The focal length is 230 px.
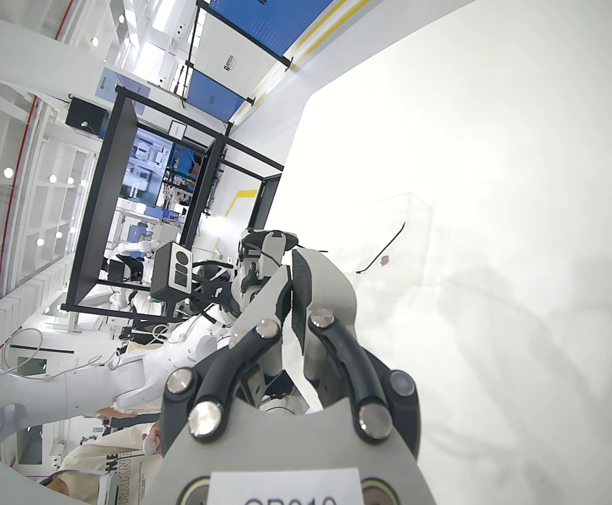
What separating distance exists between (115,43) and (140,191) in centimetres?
265.6

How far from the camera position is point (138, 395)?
0.43m

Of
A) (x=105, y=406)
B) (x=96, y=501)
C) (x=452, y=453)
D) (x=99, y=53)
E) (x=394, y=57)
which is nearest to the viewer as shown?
(x=452, y=453)

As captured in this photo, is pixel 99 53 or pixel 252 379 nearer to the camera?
pixel 252 379

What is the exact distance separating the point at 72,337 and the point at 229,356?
15.589 ft

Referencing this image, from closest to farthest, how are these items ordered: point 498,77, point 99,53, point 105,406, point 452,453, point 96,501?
1. point 452,453
2. point 498,77
3. point 105,406
4. point 96,501
5. point 99,53

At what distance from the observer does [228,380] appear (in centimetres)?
6.7

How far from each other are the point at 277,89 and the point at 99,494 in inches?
162.16

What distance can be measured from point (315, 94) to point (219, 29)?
11.692ft

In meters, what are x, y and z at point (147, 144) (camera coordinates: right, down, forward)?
(-2.398, -1.788, 3.602)

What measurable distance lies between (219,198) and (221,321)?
13.152 ft

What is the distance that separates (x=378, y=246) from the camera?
307mm

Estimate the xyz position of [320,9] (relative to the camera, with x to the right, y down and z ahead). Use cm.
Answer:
(26.4, -273.3, 232.2)

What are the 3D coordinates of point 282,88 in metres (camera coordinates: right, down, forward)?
(-0.201, -2.287, 3.051)

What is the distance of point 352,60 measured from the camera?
5.858ft

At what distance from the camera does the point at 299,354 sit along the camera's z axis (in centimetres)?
39.0

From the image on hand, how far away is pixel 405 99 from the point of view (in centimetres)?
33.4

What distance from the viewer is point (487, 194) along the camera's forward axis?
212 mm

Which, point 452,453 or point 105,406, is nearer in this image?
point 452,453

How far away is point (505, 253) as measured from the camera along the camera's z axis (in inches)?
7.51

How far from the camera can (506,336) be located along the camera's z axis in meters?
0.18

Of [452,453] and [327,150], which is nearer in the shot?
[452,453]

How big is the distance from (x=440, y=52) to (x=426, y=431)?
0.47 meters
